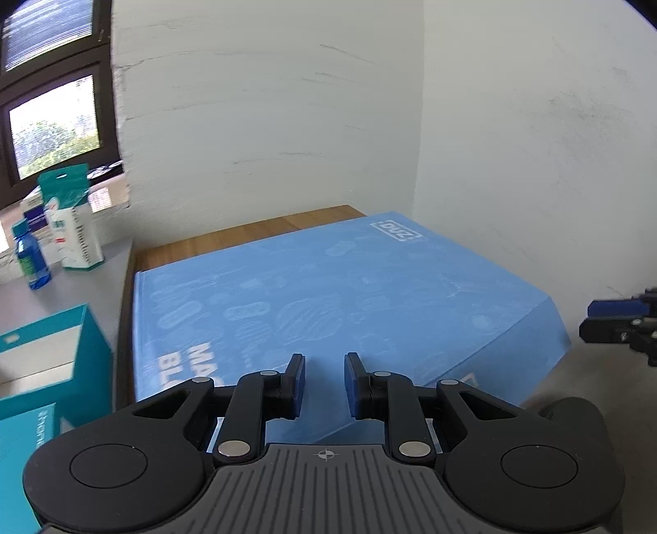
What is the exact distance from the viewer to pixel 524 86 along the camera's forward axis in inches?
13.35

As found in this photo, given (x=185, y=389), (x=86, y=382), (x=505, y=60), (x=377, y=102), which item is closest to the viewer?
(x=185, y=389)

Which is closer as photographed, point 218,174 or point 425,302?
point 425,302

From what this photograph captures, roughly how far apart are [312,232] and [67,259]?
0.354m

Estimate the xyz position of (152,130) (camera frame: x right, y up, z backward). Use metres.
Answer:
(-0.263, 0.239, -0.370)

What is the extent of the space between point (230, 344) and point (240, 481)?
15.4 cm

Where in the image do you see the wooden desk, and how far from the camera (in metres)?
(246, 234), 0.478 metres

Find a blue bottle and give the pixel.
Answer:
(30, 255)

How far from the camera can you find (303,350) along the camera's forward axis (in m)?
0.192

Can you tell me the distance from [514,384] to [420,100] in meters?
0.594

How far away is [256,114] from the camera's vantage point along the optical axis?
433 mm

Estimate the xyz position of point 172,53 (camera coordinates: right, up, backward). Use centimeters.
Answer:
(-22.8, 34.8, -31.6)

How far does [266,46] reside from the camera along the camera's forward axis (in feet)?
1.227

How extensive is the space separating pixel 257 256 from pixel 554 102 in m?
0.486

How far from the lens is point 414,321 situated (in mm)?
217

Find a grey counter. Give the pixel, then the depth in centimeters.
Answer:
(61, 287), 30.0 centimeters

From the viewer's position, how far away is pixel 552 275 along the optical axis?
419 millimetres

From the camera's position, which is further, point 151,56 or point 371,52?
point 371,52

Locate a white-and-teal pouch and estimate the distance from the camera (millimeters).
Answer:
(69, 222), 289 millimeters

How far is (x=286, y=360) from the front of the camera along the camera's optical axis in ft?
0.607

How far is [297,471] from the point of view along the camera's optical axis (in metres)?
0.054

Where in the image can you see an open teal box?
[44,349]
